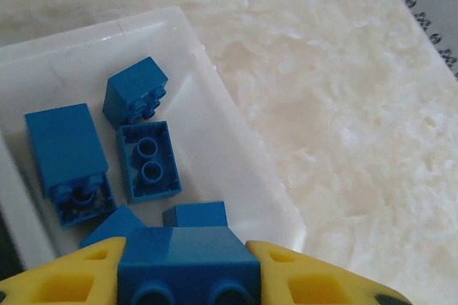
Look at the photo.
A grasp on the blue brick at pixel (144, 149) requires a jaw opening of about 0.033 m.
The longest side of the blue brick at pixel (144, 149) is approximately 0.049 m.
The blue lego at pixel (135, 89) appears at a camera distance of 0.197 m.
The 3D distance between the blue brick at pixel (144, 149) and the blue lego at pixel (135, 89) comes to 0.042 m.
